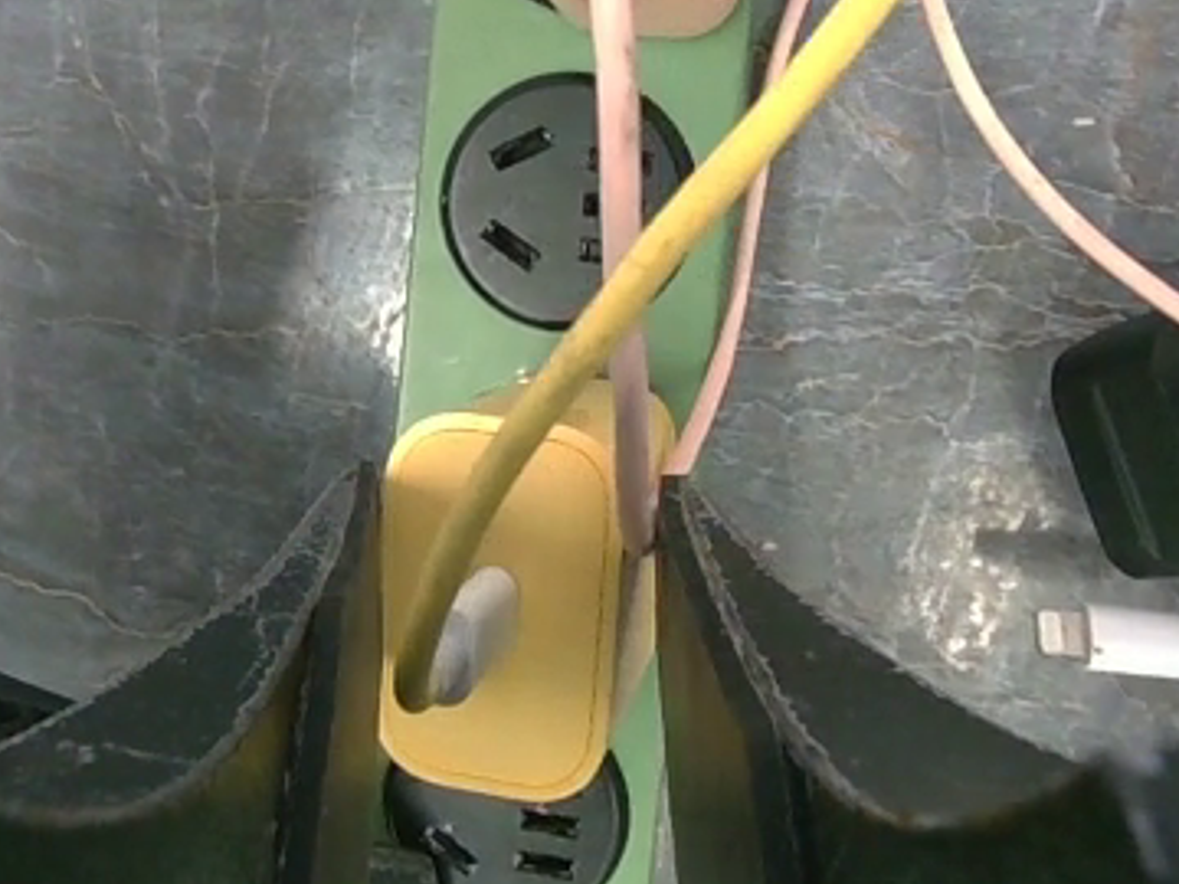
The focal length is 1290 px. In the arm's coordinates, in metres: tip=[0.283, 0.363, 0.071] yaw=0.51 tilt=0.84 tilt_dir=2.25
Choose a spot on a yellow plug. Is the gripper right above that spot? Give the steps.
Yellow plug: at (532, 731)
Going straight down, the gripper lands at: (527, 512)
Gap right in the picture: about 0.001 m
Gap up in the picture: about -0.025 m
Picture right, in the arm's axes = (cos(yaw), sin(yaw)) = (cos(0.51), sin(0.51)) = (0.873, 0.488)
Picture up, in the arm's axes = (-sin(yaw), cos(yaw)) = (-0.488, 0.873)
Move = gap right * picture right + gap up * picture up = 0.001 * (0.873, 0.488) + (-0.025) * (-0.488, 0.873) = (0.013, -0.021) m
Target = tip + move = (0.283, 0.363) + (0.013, -0.021) = (0.296, 0.342) m
Distance to move = sqrt(0.013^2 + (-0.021)^2) = 0.025 m
Lined up (within 0.02 m)? 0.025 >= 0.02, so no
